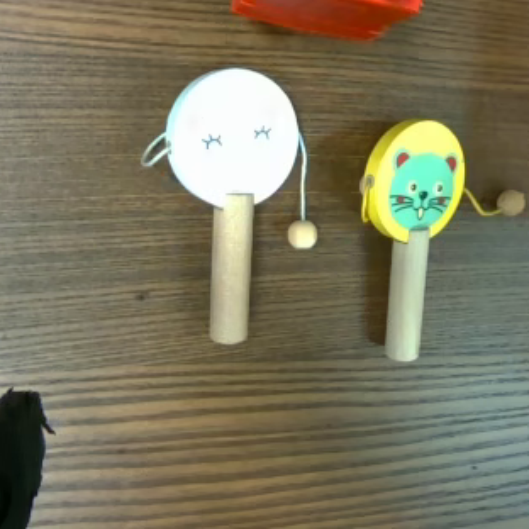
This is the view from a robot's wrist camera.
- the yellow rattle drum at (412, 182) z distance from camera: 21.8 cm
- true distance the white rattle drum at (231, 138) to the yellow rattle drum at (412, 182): 7.3 cm
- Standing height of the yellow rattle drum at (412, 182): 2.2 cm
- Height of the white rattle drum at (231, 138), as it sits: 1.9 cm
